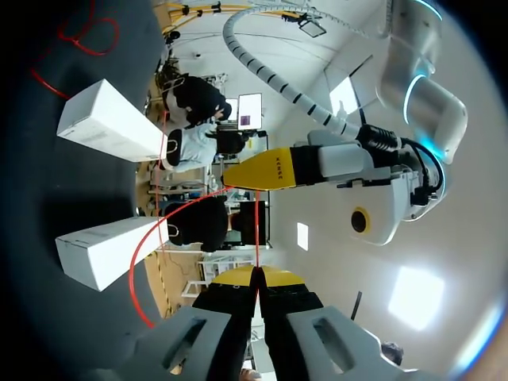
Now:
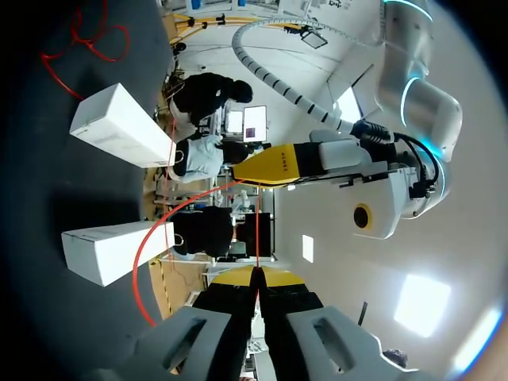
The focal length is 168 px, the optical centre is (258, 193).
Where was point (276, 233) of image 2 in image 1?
[271, 221]
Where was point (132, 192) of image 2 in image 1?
[124, 188]
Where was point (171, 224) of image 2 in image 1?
[165, 221]
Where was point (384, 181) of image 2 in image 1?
[386, 187]
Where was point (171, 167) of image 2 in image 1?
[164, 159]
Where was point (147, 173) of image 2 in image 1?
[140, 164]
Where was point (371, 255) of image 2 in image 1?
[366, 246]
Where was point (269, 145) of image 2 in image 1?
[264, 133]
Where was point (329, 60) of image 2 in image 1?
[327, 49]
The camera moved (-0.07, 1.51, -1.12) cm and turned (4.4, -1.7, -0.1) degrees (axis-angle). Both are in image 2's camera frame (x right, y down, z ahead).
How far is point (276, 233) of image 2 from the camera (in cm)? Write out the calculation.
Same point in image 1: (271, 221)
Lens distortion: small
With the camera's turn undone = (271, 221) rotated by (-4.4, 1.7, 0.1) degrees = (276, 235)
Parallax in y = 235 − 233 = 2 px, too small to triangulate
Depth ≈ 592.6 cm
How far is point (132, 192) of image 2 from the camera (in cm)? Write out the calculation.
Same point in image 1: (124, 188)
Lens distortion: too large to triangulate
Depth ≈ 34.8 cm
